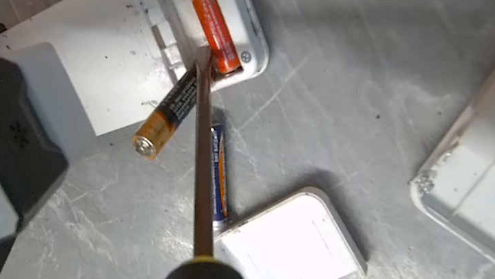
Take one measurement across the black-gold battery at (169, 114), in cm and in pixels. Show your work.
Actual size ≈ 3.2 cm
Edges: (139, 153), (196, 81)
Size in the image = √((196 − 139)² + (153 − 81)²) = 92 px
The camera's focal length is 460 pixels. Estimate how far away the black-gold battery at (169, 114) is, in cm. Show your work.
Depth = focal length × actual size ÷ size in the image = 460 × 3.2 ÷ 92 = 16.0 cm
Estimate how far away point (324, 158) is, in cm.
17.8
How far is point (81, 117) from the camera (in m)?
0.122
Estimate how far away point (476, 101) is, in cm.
14.3
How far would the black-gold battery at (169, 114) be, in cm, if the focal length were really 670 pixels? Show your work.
Depth = focal length × actual size ÷ size in the image = 670 × 3.2 ÷ 92 = 23.3 cm
